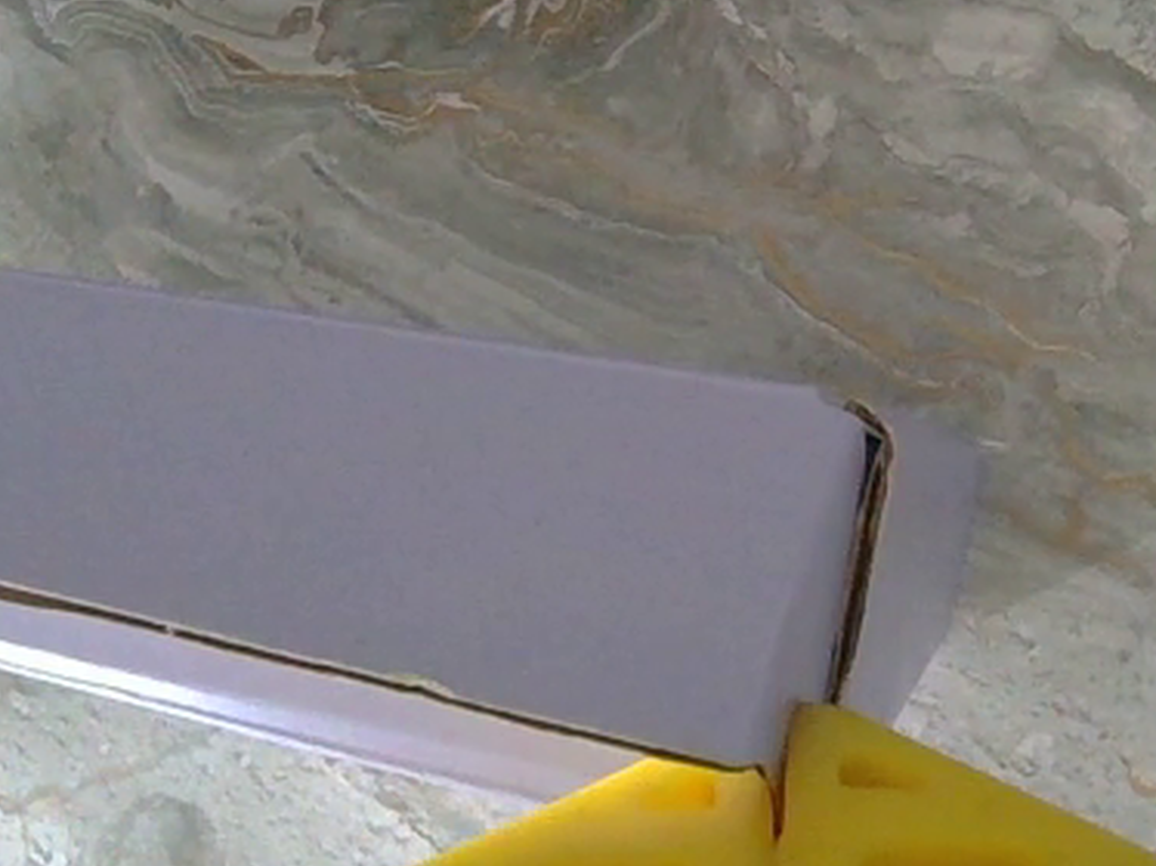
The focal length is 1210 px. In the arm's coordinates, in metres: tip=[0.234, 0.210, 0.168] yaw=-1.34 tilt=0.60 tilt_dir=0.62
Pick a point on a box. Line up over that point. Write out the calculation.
Box: pixel (629, 530)
Where the gripper would land: (963, 586)
Error right in the image ≈ -0.014 m
Error up in the image ≈ 0.020 m
Image right, in the arm's axes = (cos(yaw), sin(yaw)) = (cos(-1.34), sin(-1.34)) = (0.229, -0.973)
Image up, in the arm's axes = (-sin(yaw), cos(yaw)) = (0.973, 0.229)
Move = error right × image right + error up × image up = -0.014 × (0.229, -0.973) + 0.020 × (0.973, 0.229) = (0.016, 0.018) m
Target = tip + move = (0.234, 0.210) + (0.016, 0.018) = (0.250, 0.228) m
Length of the move = √(0.016² + 0.018²) = 0.024 m
Already lined up (within 0.02 m)? 0.024 ≥ 0.02, so no
